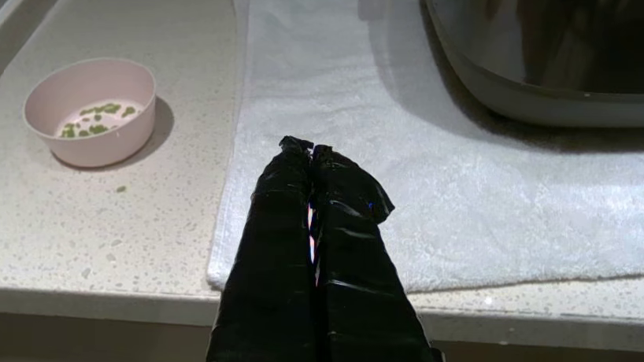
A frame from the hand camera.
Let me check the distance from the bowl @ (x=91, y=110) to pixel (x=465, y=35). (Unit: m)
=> Estimated: 0.351 m.
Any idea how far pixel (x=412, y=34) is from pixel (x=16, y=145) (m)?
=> 0.423 m or so.
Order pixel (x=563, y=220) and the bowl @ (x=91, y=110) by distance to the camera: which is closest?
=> Pixel (x=563, y=220), I think.
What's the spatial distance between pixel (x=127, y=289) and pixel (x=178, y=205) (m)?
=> About 0.085 m apart.
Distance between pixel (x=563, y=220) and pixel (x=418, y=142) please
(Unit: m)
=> Approximately 0.126 m.
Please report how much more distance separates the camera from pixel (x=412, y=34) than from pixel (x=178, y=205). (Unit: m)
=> 0.163 m, approximately.
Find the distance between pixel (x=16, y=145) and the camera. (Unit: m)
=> 0.466 m.
